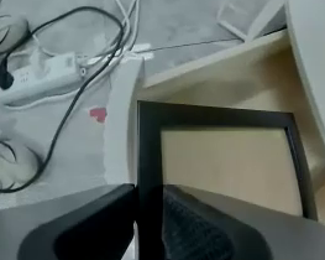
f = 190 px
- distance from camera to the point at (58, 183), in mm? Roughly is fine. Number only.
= 322
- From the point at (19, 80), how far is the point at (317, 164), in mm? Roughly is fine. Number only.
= 539
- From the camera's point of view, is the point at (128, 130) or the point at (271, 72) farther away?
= point at (271, 72)
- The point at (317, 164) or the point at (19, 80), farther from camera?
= point at (19, 80)
